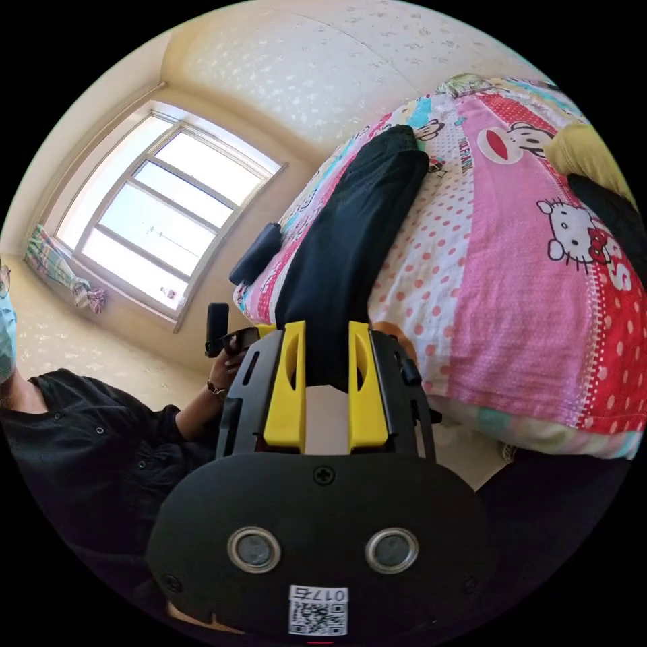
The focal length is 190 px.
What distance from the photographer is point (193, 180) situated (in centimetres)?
122.2

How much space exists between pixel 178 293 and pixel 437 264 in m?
1.846

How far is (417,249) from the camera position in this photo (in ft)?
0.587

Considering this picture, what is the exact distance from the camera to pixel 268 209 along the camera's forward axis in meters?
1.495

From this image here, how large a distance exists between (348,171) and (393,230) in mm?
387

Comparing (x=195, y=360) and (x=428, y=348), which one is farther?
(x=195, y=360)

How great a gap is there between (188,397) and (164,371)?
343 mm

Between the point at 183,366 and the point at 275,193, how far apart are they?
5.881 ft

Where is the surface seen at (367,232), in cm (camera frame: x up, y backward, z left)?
(12.1, -21.3, -5.6)

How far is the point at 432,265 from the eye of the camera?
0.514 ft

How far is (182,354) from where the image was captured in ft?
4.514

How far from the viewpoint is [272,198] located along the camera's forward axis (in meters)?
1.483

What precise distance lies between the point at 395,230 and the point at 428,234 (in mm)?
52

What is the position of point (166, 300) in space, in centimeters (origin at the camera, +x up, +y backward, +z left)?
(25.6, -129.7, 135.6)

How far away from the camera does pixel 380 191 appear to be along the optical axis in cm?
22.9

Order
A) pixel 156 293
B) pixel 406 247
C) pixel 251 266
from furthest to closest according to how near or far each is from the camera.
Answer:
pixel 156 293, pixel 251 266, pixel 406 247

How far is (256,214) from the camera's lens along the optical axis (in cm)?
146.0

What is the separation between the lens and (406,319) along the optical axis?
0.162 m

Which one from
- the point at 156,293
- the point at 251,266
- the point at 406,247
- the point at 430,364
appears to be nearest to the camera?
the point at 430,364

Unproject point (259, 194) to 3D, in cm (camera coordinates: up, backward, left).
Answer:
(124.8, -142.4, 58.1)

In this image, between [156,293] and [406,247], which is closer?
[406,247]

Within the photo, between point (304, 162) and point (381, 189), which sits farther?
point (304, 162)

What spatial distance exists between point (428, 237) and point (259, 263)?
2.424ft
